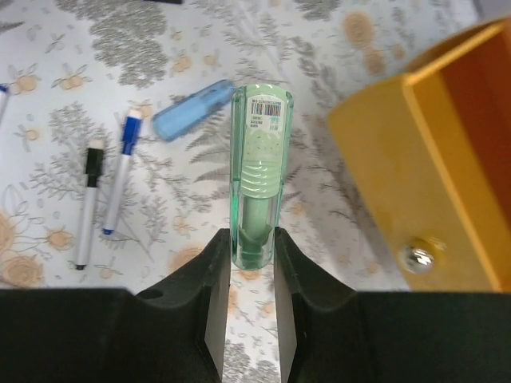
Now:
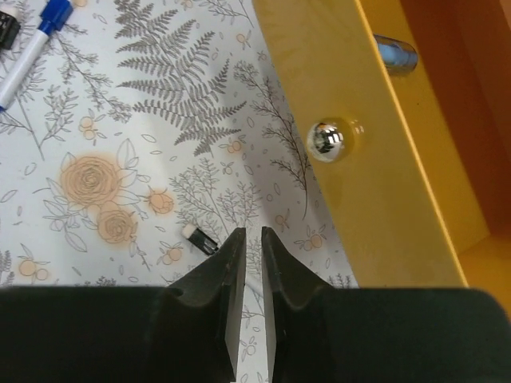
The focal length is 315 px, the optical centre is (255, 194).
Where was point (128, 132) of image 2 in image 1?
[213, 219]
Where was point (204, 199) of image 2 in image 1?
hidden
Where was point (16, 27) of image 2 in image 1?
[102, 155]
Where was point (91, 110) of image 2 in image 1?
[179, 209]
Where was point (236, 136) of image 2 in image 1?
[298, 199]
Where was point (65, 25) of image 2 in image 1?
[139, 138]
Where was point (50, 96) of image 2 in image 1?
[144, 207]
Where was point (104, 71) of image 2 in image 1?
[181, 171]
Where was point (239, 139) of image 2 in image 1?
[300, 200]
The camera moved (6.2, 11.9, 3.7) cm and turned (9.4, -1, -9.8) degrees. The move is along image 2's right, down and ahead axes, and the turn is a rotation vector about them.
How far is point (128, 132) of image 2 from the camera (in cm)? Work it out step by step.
In image 1: (213, 219)
Lens distortion: small
With the camera's turn undone = (213, 219) rotated by (-9.4, 1, 9.8) degrees = (209, 264)
Shift in y = 264 - 132 = 132 px
Pixels from centre = 264 - 194 = 70 px
Depth = (focal length × move down - pixels from centre × move ahead) / shift = (315 × 11.9 - 70 × 3.7) / 132 = (3748.5 - 259) / 132 = 3489.5 / 132 = 26.4 cm
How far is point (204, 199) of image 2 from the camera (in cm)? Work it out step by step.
In image 1: hidden, so can't triangulate
Estimated depth ≈ 27.3 cm
